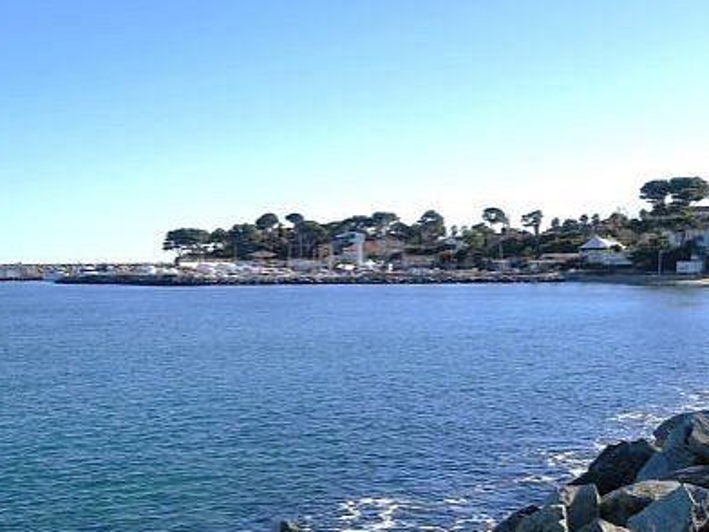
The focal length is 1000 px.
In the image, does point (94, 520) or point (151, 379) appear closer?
point (94, 520)

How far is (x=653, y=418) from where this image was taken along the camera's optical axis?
2933 centimetres

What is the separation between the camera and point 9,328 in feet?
220

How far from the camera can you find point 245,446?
24385mm

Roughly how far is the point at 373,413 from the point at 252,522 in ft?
40.4

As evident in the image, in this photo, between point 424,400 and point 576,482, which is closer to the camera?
point 576,482

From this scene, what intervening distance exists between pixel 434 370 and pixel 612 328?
83.0ft

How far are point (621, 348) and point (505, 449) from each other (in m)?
27.8

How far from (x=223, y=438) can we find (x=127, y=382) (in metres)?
12.3

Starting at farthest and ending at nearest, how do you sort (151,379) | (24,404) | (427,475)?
(151,379) → (24,404) → (427,475)

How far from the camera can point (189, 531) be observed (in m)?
16.8

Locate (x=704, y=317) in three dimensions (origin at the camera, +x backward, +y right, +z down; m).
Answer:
(-71.46, 24.67, 3.71)

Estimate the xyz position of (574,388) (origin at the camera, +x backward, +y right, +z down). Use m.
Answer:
(-35.63, 7.80, 4.36)

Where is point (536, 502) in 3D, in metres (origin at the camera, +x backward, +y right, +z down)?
(-19.06, 3.49, 4.54)

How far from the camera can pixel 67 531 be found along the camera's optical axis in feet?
54.8

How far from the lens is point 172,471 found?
21.3m

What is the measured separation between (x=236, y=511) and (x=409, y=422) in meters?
10.4

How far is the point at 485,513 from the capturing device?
18.3m

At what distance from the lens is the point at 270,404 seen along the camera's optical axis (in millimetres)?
31195

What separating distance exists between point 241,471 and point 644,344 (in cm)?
3565

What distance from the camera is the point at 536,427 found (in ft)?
90.5

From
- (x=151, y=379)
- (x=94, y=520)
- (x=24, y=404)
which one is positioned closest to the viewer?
(x=94, y=520)

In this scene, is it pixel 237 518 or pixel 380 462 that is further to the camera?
pixel 380 462
